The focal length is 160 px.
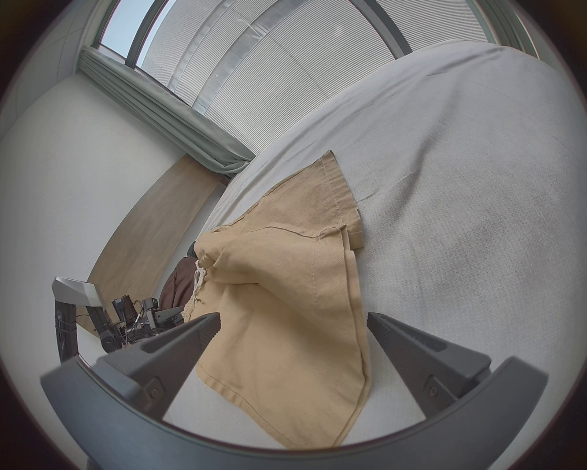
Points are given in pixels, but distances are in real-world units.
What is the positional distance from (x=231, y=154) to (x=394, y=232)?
1351mm

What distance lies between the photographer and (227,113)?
1.01m

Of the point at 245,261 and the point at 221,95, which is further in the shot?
the point at 221,95

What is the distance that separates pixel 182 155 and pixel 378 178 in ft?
5.03

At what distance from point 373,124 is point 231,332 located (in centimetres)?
41.6

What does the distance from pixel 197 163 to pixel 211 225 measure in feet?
2.70

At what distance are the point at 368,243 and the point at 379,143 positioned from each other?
0.17 meters

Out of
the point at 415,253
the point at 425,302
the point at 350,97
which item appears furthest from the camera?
the point at 350,97

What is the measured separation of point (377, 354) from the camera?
83 millimetres

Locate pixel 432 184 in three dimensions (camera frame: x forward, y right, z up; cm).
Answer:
(11.0, 12.6, 4.5)

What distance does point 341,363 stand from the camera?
94 mm

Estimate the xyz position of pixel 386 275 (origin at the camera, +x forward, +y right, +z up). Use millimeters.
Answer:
(109, 72, -31)

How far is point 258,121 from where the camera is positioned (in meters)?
1.04

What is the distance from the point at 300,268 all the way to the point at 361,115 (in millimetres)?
382

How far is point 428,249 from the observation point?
0.306 feet

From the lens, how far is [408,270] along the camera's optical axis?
0.10 m

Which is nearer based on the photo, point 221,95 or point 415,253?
point 415,253

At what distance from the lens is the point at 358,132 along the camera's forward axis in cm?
25.7

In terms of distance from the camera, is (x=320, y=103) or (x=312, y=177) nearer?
(x=312, y=177)

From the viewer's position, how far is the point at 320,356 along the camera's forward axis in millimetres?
108

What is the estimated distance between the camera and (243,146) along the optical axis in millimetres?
1164

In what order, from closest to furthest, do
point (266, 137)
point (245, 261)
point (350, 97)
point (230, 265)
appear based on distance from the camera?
point (245, 261)
point (230, 265)
point (350, 97)
point (266, 137)

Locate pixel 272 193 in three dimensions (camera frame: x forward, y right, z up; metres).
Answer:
(0.354, -0.047, 0.096)
